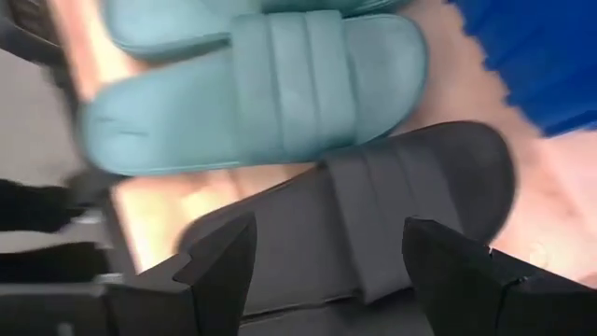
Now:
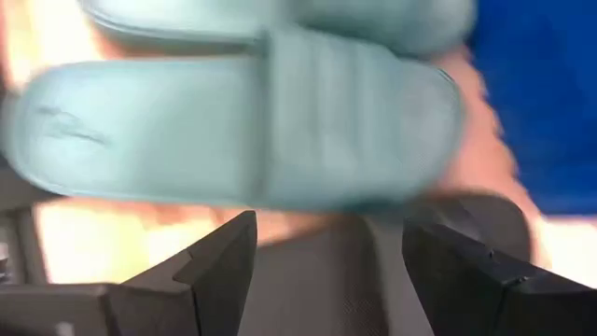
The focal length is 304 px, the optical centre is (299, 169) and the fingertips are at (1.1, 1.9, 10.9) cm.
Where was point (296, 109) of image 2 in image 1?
[257, 80]
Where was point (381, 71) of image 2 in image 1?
[332, 31]
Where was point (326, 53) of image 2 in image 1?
[276, 30]
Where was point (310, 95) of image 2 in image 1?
[267, 67]
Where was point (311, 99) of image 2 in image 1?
[268, 70]
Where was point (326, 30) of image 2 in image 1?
[283, 11]
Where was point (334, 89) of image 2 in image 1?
[288, 57]
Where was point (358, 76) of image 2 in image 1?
[309, 41]
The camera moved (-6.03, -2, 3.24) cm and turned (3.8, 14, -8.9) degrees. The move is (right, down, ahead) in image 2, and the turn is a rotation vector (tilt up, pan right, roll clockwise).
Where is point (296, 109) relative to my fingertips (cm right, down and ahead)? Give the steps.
Same point in image 1: (257, 80)
Lens distortion: small
Corrected for the turn = (257, 80) rotated by (-3.8, -14, 8.9) degrees = (193, 85)
Parallax in x = 193 - 296 = -103 px
Pixels from centre = 193 - 299 = -106 px
Depth = (focal length * move right - pixels from centre * move ahead) / parallax = (304 * (-6.03) - (-106) * 3.24) / (-103) = (-1833.12 - (-343.44)) / (-103) = -1489.68 / (-103) = 14.5 cm
Right of the camera = (x - centre x) * depth / focal length = (296 - 299) * 14.5 / 304 = -0.1 cm
Down from the camera = (y - centre y) * depth / focal length = (109 - 169) * 14.5 / 304 = -2.9 cm
From the fingertips = (right, down, depth) - fingertips = (-0.1, -2.9, 14.5) - (1.1, 1.9, 10.9) = (-1.2, -4.8, 3.6) cm
Between the fingers? no
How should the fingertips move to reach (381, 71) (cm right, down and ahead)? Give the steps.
Same point in image 1: (332, 31)
Lens distortion: small
Corrected for the turn = (332, 31) rotated by (-3.8, -14, 8.9) degrees = (277, 56)
Parallax in x = 277 - 381 = -104 px
Pixels from centre = 277 - 299 = -22 px
Depth = (focal length * move right - pixels from centre * move ahead) / parallax = (304 * (-6.03) - (-22) * 3.24) / (-104) = (-1833.12 - (-71.28)) / (-104) = -1761.84 / (-104) = 16.9 cm
Right of the camera = (x - centre x) * depth / focal length = (381 - 299) * 16.9 / 304 = 4.6 cm
Down from the camera = (y - centre y) * depth / focal length = (71 - 169) * 16.9 / 304 = -5.4 cm
From the fingertips = (right, down, depth) - fingertips = (4.6, -5.4, 16.9) - (1.1, 1.9, 10.9) = (3.5, -7.3, 6.0) cm
Between the fingers? no
